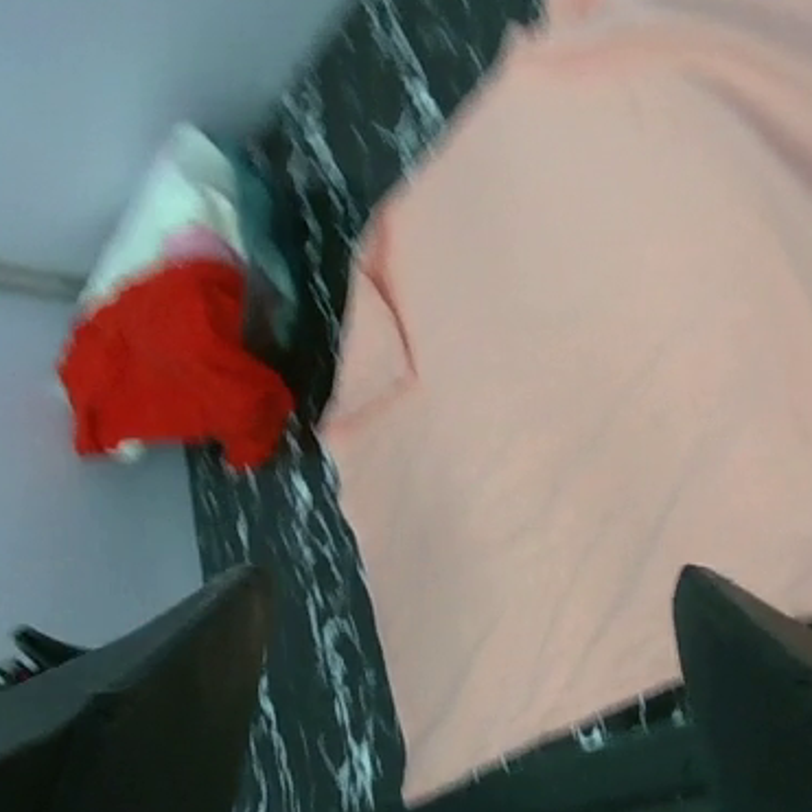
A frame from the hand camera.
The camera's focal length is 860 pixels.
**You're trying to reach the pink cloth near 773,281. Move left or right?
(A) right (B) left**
(A) right

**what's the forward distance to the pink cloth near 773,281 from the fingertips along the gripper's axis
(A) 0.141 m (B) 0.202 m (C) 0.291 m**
(C) 0.291 m

